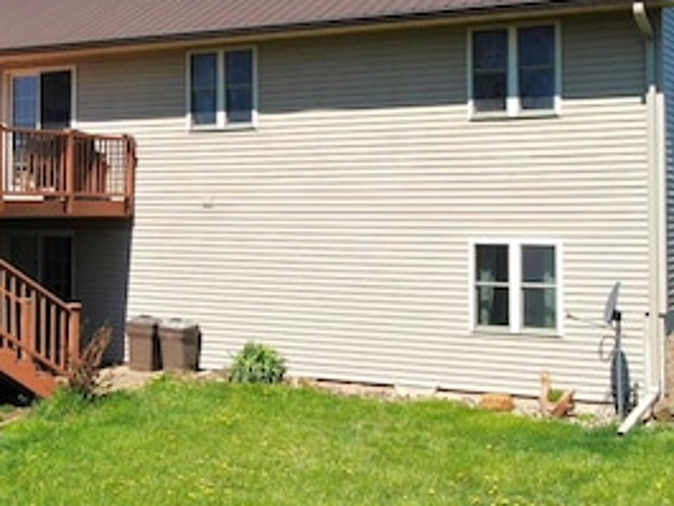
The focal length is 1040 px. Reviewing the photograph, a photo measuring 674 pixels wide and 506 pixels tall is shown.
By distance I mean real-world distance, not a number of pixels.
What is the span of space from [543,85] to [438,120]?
4.67 ft

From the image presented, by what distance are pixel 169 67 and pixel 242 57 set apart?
1.29m

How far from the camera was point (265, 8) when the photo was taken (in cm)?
1502

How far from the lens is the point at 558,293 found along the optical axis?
43.6 feet

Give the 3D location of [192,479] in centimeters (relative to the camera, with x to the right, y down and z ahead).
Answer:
(-130, 200, 935)

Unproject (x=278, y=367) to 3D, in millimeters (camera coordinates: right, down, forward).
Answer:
(-843, 1590, 14776)

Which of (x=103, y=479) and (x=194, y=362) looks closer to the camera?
(x=103, y=479)

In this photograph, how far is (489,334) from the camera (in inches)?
536

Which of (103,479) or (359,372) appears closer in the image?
(103,479)

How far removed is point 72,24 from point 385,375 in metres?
7.77

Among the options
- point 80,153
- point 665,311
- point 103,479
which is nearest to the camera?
point 103,479

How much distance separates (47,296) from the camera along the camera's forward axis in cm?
1281

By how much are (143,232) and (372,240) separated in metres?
3.90

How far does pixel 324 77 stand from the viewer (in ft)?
47.9

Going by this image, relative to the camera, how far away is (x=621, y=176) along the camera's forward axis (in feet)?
42.2

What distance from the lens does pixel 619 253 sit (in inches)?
507

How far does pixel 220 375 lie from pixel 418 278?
10.8ft

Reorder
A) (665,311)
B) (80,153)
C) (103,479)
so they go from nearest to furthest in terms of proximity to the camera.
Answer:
(103,479), (665,311), (80,153)

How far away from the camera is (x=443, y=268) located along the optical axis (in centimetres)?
1388

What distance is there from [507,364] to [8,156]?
24.5 ft

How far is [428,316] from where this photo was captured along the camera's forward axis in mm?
14008

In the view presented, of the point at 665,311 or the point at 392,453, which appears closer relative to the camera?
the point at 392,453

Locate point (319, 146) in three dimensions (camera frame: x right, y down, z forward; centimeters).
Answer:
(-26, -152, 1466)
